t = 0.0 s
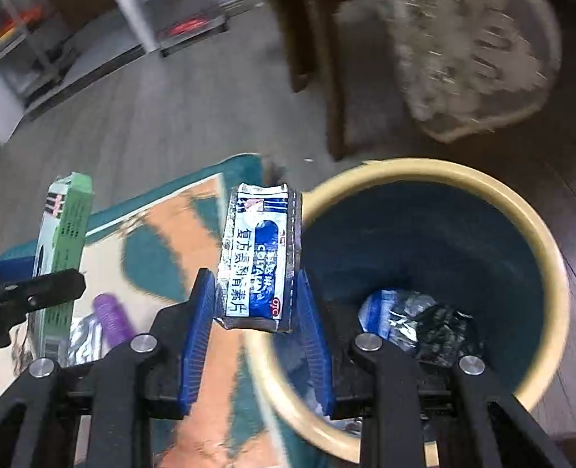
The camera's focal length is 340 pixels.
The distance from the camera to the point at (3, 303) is 12 cm.
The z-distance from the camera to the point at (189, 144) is 87 cm.
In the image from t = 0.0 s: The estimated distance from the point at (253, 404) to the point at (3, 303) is 20 cm.
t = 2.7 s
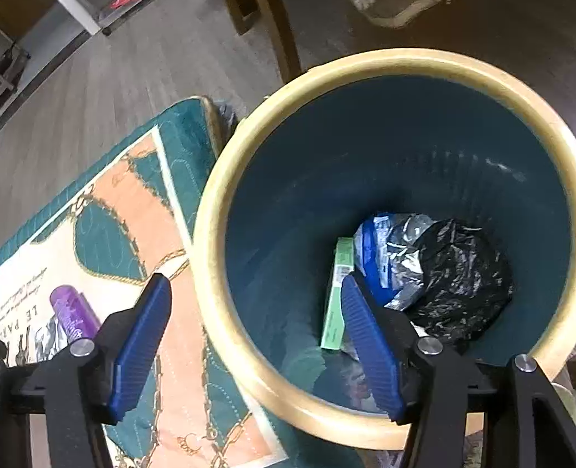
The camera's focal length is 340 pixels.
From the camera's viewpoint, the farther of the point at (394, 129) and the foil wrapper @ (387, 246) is the foil wrapper @ (387, 246).
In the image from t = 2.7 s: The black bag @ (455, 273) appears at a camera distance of 32 cm.
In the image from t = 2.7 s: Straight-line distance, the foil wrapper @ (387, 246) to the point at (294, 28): 60 cm.
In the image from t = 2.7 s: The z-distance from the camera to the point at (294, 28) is 69 cm.
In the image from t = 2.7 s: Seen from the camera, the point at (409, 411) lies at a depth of 7 cm.
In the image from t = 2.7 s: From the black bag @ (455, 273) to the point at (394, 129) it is 16 cm.
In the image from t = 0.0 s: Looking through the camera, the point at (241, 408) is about 25 cm away.
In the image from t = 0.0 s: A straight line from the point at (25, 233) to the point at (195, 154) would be 66 cm long.
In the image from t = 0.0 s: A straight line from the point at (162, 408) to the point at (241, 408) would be 21 cm long.
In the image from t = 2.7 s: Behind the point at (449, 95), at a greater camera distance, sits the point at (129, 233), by 7 cm.
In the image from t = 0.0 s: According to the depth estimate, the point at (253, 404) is 25 cm from the camera.
